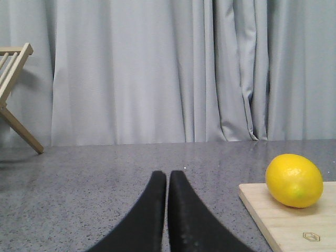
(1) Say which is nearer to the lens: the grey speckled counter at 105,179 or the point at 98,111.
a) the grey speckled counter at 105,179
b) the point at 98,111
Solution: a
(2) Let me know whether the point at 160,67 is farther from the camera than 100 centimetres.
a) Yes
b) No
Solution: b
